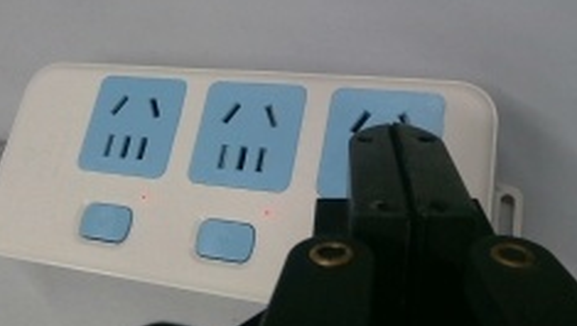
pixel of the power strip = x=185, y=158
